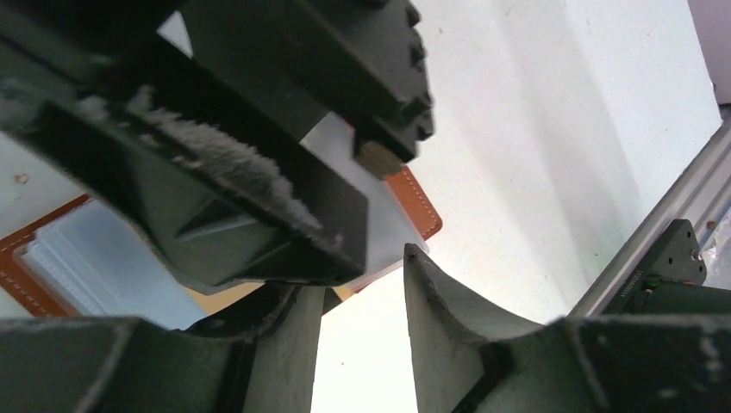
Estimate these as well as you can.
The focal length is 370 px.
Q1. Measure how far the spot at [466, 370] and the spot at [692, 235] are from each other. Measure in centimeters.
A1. Roughly 40.6 centimeters.

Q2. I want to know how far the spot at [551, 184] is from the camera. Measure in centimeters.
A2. I'd say 26.9 centimeters.

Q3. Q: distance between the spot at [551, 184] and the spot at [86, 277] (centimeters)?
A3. Estimated: 27.6 centimeters.

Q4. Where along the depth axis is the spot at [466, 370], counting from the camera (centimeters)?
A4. 5.4 centimeters from the camera.

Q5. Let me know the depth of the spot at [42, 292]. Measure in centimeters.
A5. Maybe 13.3 centimeters.

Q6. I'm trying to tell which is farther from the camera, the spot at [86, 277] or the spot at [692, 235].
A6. The spot at [692, 235] is further.

